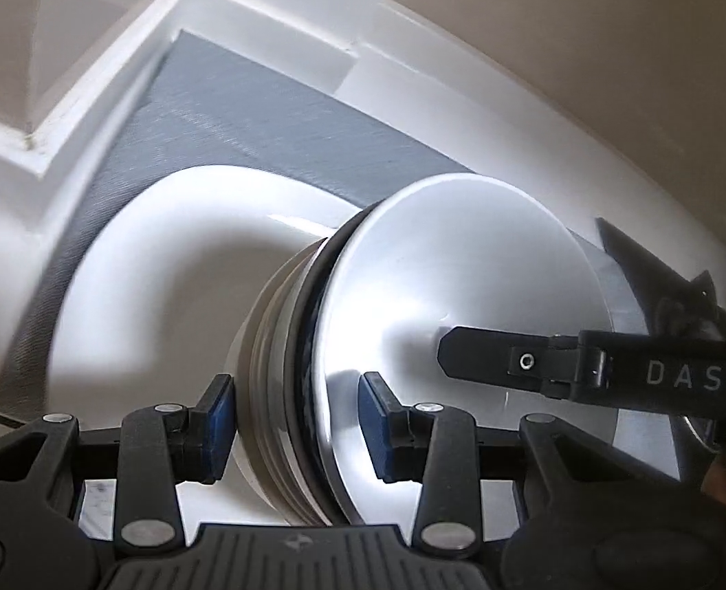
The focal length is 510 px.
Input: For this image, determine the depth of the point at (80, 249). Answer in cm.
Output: 22.0 cm, roughly.
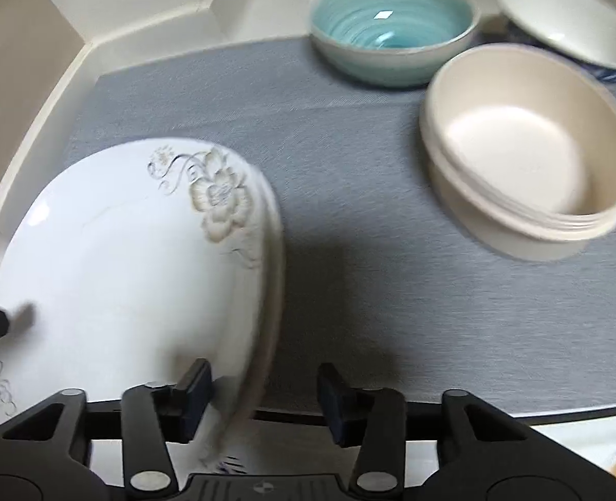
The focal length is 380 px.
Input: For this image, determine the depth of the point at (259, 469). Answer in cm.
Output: 16.9 cm, roughly.
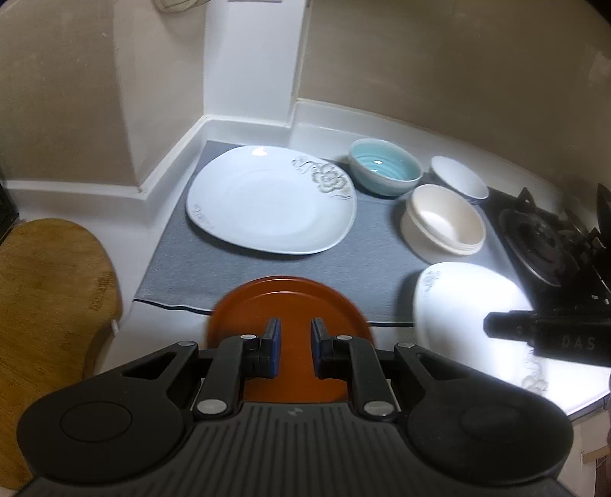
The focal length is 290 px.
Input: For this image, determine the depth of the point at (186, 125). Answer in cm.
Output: 37.5 cm, roughly.
